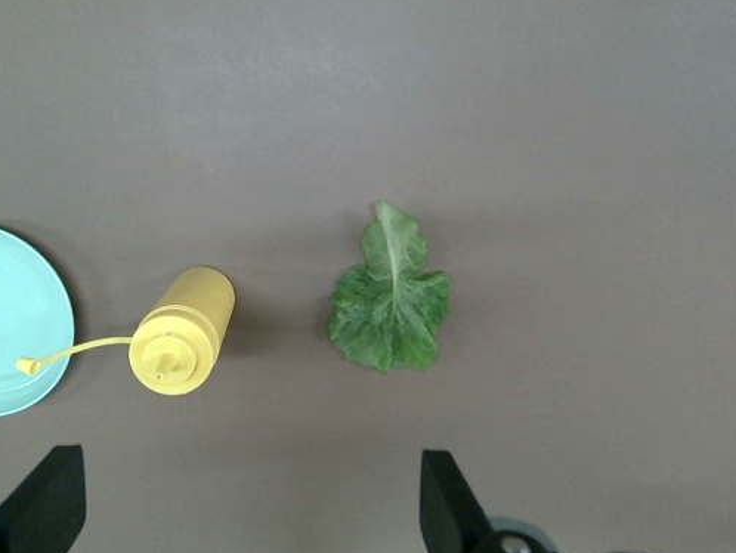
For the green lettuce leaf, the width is 0.108 meters.
